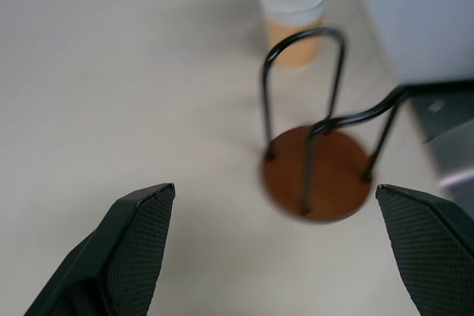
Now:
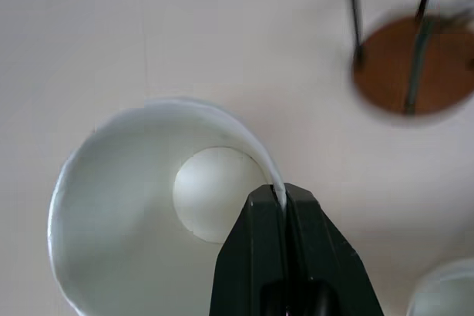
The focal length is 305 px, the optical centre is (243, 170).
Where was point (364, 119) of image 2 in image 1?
[268, 212]
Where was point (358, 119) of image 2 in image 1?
[263, 211]
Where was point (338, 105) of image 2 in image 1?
[247, 195]
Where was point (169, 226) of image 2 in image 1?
out of view
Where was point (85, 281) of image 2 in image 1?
out of view
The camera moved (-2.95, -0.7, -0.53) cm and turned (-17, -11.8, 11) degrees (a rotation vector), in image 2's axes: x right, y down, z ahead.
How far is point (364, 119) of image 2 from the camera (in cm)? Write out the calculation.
In image 1: (268, 212)
Lens distortion: small
Corrected for the turn = (268, 212) rotated by (17, 11.8, -11) degrees = (333, 109)
Shift in x = 333 - 364 = -31 px
Pixels from centre = 333 - 243 = 90 px
Depth = (focal length * move right - pixels from centre * move ahead) / shift = (305 * (-2.95) - 90 * (-0.53)) / (-31) = (-899.75 - (-47.7)) / (-31) = -852.05 / (-31) = 27.5 cm
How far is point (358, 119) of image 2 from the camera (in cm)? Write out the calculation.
In image 1: (263, 211)
Lens distortion: small
Corrected for the turn = (263, 211) rotated by (17, 11.8, -11) degrees = (327, 109)
Shift in x = 327 - 358 = -31 px
Pixels from centre = 327 - 243 = 84 px
Depth = (focal length * move right - pixels from centre * move ahead) / shift = (305 * (-2.95) - 84 * (-0.53)) / (-31) = (-899.75 - (-44.52)) / (-31) = -855.23 / (-31) = 27.6 cm
